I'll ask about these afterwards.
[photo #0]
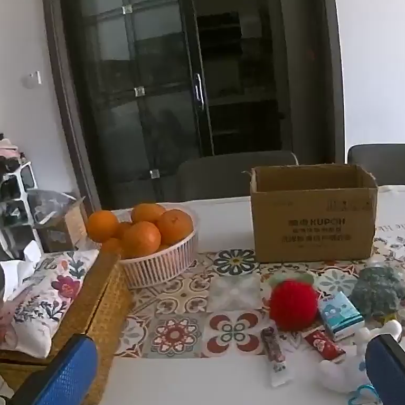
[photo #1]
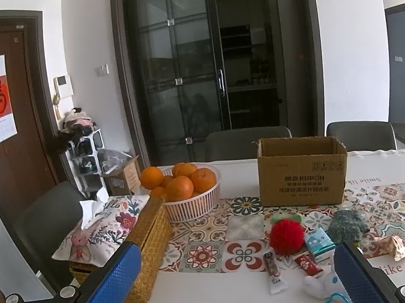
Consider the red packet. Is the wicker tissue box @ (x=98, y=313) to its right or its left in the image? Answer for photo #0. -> Left
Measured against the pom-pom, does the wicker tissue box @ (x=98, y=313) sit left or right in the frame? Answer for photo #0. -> Left
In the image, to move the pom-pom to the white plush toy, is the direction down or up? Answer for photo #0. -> Down
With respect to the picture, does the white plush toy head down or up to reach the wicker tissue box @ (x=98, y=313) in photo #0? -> Up
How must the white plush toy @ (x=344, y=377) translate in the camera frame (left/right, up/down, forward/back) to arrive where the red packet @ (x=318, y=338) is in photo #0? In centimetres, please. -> Left by 2 centimeters; up by 3 centimeters; forward by 8 centimeters
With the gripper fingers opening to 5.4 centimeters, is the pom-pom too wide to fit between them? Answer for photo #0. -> Yes
